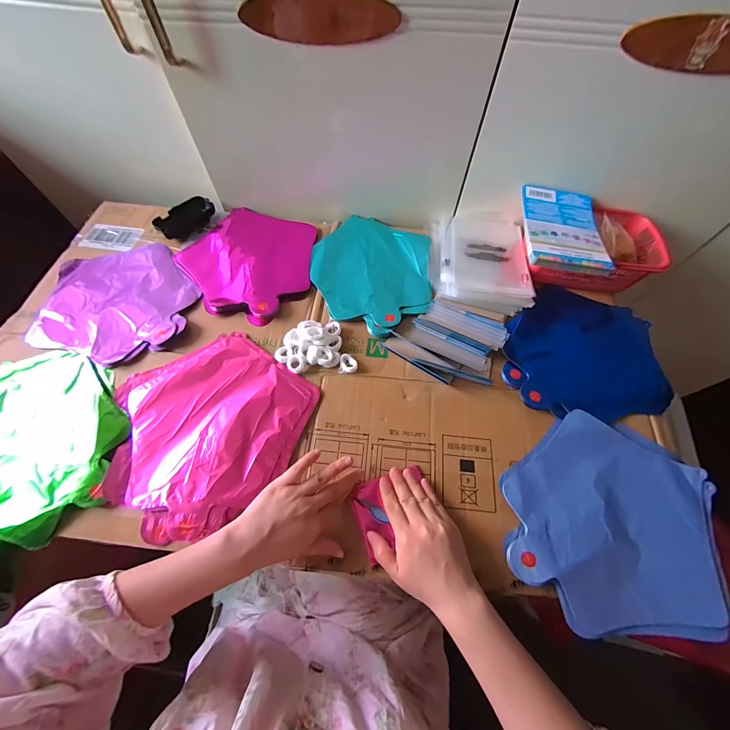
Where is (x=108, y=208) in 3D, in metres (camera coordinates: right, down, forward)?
(-0.523, -0.319, 0.653)

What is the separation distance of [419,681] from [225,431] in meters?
0.405

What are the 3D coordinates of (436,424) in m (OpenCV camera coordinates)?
(0.099, 0.083, 0.444)

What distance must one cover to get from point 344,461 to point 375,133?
58.1 cm

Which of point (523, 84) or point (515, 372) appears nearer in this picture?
point (515, 372)

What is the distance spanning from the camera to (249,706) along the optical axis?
10.10 inches

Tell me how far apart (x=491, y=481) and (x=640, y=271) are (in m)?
0.416

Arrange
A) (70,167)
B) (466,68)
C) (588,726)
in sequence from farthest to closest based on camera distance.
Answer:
1. (70,167)
2. (466,68)
3. (588,726)

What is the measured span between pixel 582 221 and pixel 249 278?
55.7 cm

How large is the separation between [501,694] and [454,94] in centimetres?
79.6

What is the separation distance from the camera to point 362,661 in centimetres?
37.7

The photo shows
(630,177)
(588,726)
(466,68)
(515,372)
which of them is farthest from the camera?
(630,177)

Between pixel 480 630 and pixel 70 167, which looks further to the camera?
pixel 70 167

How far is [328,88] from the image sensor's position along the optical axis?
0.541 metres

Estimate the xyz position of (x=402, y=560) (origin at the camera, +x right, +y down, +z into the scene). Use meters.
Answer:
(0.040, 0.211, 0.345)

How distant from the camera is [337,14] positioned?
389mm

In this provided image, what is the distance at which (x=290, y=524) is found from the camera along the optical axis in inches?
13.30

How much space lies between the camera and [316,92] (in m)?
0.542

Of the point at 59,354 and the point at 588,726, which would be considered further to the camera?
the point at 59,354

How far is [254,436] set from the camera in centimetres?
42.2

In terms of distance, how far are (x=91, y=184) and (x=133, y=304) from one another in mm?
763

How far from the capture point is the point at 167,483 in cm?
39.7

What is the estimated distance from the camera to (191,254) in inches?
23.09
